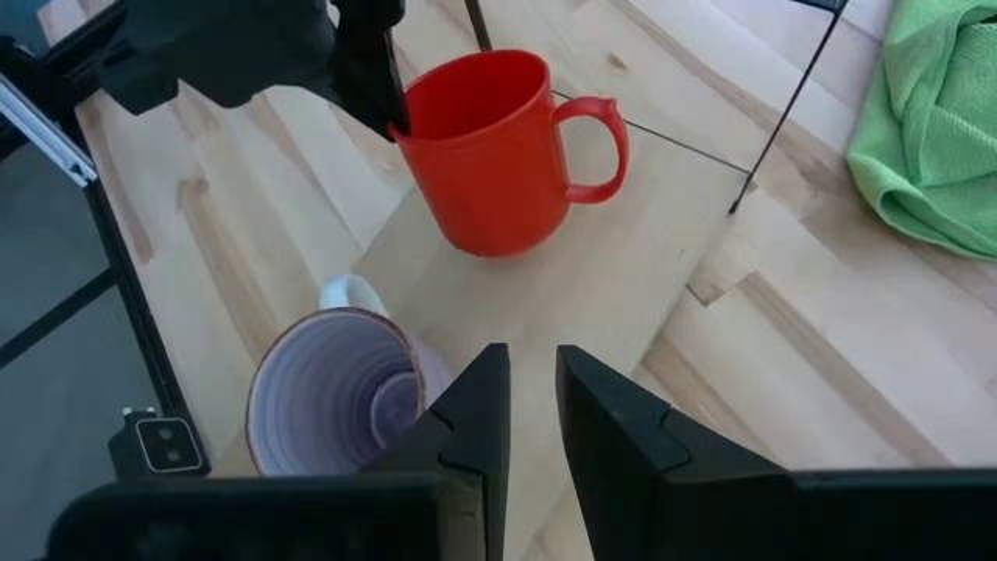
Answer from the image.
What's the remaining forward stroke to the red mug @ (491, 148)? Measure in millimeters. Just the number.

148

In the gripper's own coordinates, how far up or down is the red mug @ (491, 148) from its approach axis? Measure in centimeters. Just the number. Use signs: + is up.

2.9

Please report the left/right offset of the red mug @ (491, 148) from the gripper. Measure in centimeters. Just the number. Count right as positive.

-1.4

